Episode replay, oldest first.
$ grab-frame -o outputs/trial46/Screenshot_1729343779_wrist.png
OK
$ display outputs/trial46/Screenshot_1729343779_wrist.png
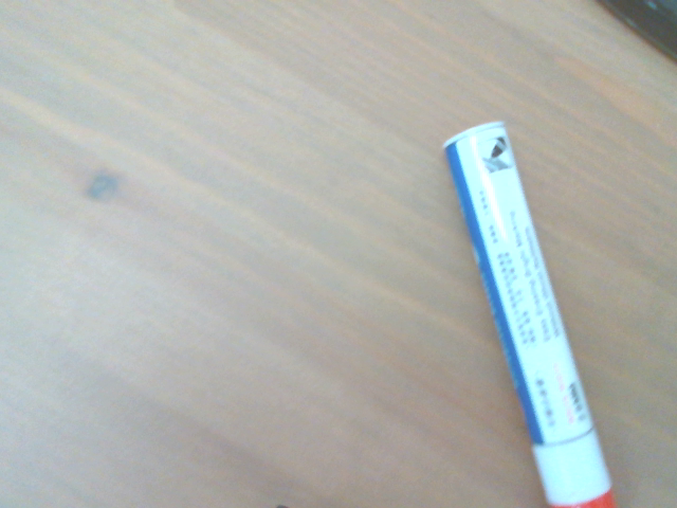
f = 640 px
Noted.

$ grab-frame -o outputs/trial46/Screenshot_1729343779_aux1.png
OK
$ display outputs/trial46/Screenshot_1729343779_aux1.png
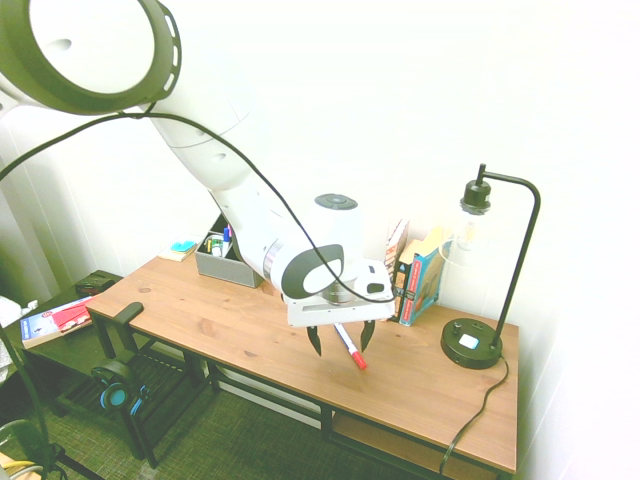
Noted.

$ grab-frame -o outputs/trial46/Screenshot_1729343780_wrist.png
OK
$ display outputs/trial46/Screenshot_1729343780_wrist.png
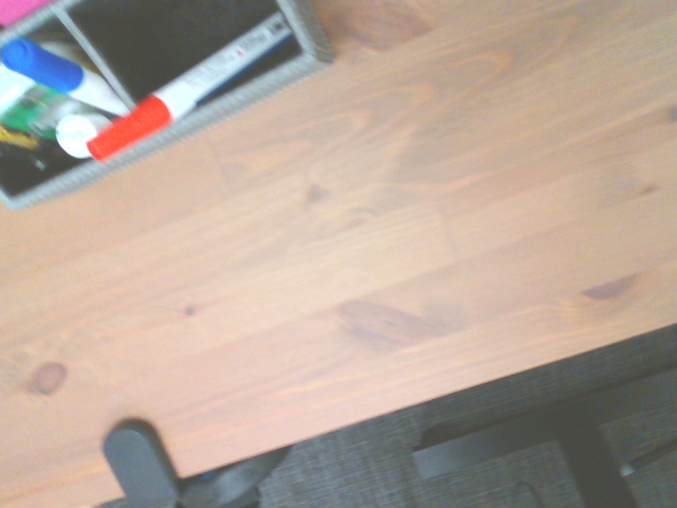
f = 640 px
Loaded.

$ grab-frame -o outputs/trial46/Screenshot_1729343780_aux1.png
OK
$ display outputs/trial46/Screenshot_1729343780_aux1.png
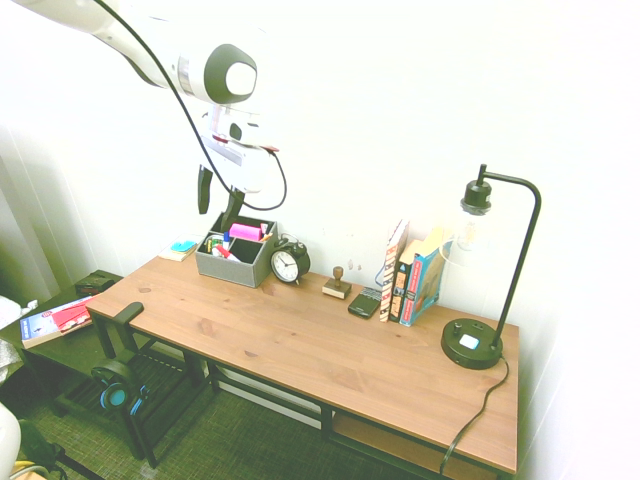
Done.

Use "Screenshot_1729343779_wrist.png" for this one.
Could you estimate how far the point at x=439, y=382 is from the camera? 0.188m
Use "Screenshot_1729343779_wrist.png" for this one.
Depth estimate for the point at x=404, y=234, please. 0.192m
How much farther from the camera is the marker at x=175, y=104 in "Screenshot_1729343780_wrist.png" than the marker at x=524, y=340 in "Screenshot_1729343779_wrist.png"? 0.138m
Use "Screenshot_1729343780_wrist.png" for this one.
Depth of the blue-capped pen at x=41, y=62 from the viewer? 0.268m
